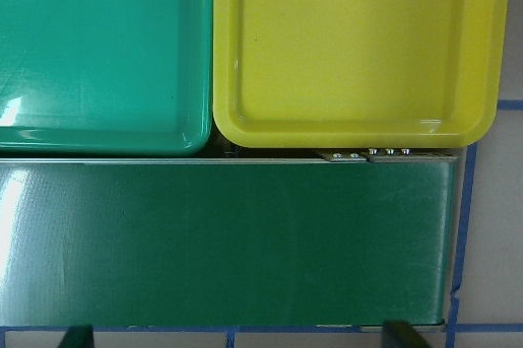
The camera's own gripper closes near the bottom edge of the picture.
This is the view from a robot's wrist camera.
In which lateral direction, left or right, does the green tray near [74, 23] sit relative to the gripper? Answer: left
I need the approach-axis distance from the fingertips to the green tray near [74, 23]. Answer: 305 millimeters
